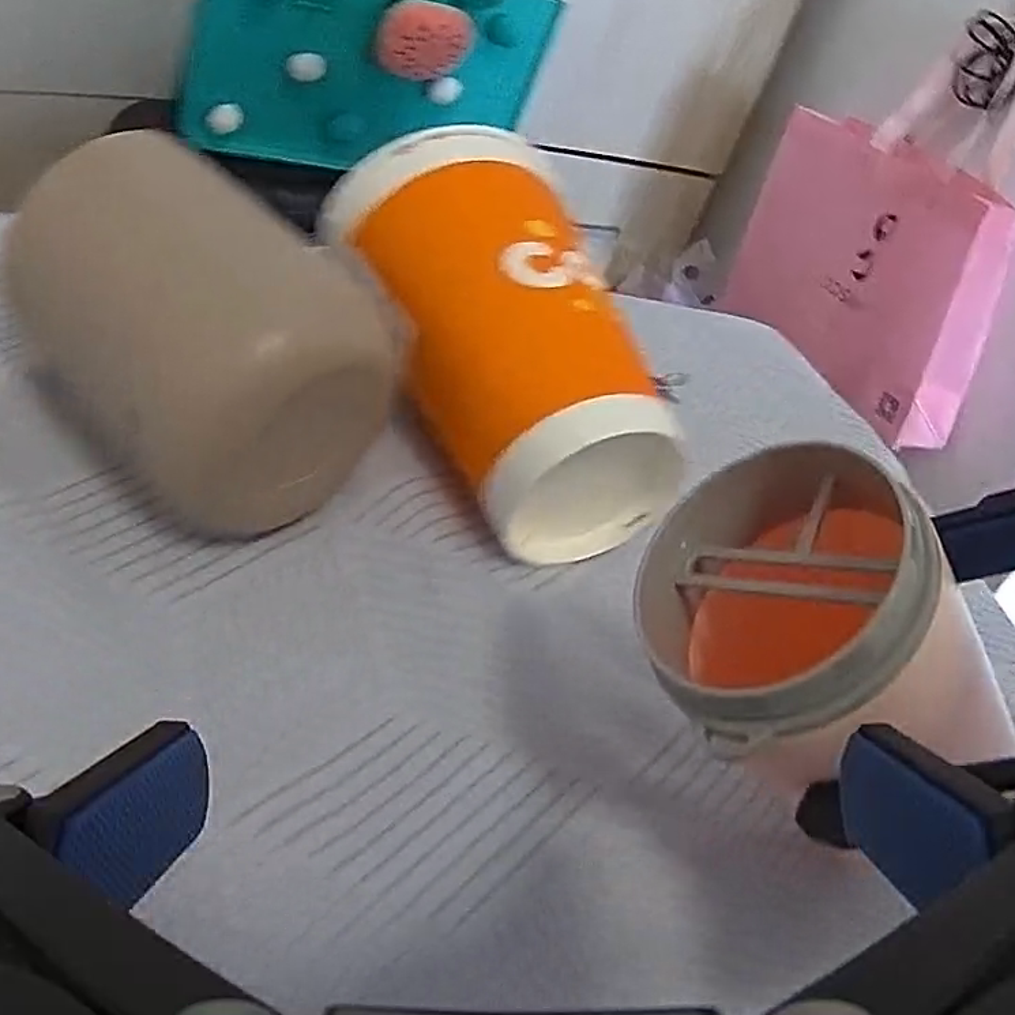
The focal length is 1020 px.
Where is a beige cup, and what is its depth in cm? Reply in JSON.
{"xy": [220, 352], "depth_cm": 22.6}
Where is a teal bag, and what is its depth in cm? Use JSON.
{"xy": [349, 32], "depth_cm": 73.2}
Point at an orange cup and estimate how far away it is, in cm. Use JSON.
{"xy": [530, 382], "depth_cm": 27.7}
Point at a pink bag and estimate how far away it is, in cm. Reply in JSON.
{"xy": [871, 254], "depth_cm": 95.3}
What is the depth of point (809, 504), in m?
0.209
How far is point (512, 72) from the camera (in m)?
0.814
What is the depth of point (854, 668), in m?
0.172
